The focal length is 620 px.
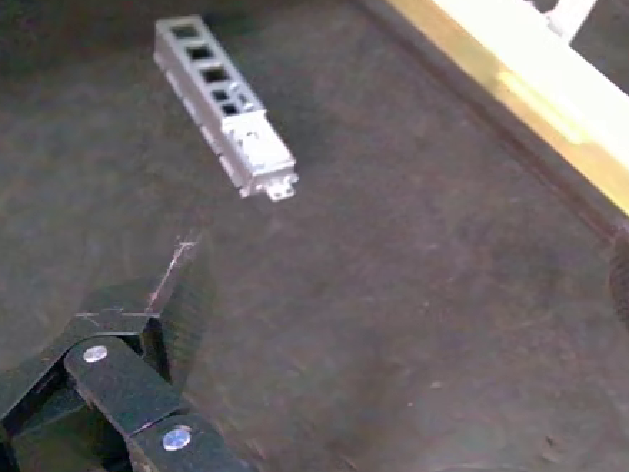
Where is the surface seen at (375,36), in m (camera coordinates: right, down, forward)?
(0.049, -0.159, 0.489)

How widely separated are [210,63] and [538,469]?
1.009 feet

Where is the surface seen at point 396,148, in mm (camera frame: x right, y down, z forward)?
(57, -61, 424)

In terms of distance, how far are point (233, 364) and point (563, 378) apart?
0.613 ft

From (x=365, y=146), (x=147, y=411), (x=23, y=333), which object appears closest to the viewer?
(x=147, y=411)

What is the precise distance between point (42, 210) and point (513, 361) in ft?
0.88

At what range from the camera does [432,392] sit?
12.87 inches

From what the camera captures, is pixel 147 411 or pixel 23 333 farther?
pixel 23 333

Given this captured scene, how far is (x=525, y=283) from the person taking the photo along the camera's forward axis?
1.254 ft

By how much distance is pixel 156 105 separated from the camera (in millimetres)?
398

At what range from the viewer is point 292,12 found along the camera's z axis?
1.585 feet

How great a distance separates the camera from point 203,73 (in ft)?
1.33

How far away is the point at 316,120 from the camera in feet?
1.39

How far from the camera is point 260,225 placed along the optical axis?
36.5cm

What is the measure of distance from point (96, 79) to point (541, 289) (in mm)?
307

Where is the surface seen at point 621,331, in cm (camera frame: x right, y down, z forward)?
(19.3, 6.0, 37.5)

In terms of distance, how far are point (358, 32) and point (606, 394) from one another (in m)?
0.32

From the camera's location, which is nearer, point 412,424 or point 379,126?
point 412,424

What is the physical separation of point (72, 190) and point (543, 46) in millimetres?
405

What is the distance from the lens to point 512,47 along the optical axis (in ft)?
1.67

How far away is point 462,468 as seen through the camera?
0.31m

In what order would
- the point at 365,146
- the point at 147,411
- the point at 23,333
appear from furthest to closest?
the point at 365,146 → the point at 23,333 → the point at 147,411
